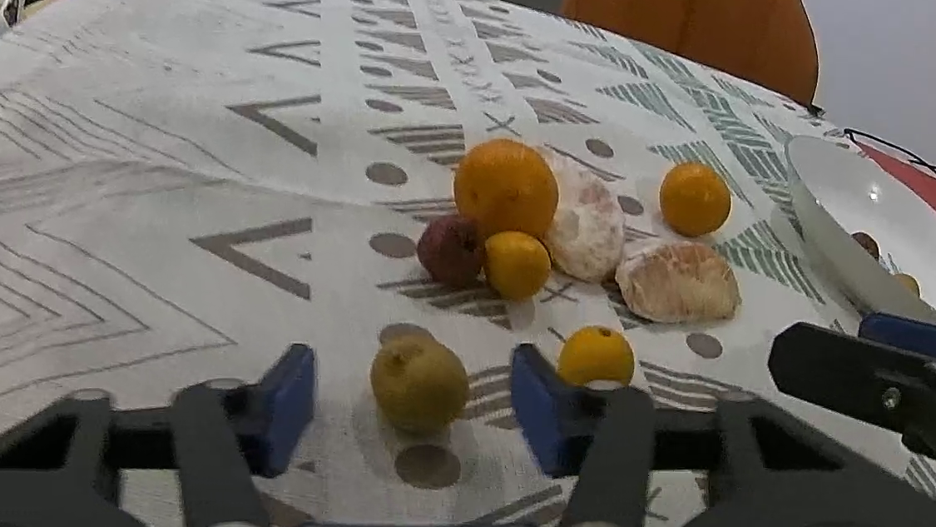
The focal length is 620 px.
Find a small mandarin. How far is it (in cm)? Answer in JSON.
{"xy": [518, 265], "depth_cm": 22.0}
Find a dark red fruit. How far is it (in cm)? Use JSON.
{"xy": [452, 249], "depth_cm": 21.7}
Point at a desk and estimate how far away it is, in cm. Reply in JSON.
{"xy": [90, 155], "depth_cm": 22.6}
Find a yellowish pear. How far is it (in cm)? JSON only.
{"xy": [418, 381], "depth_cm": 14.9}
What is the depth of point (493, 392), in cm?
18.8
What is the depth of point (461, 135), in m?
0.305
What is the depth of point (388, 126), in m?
0.292
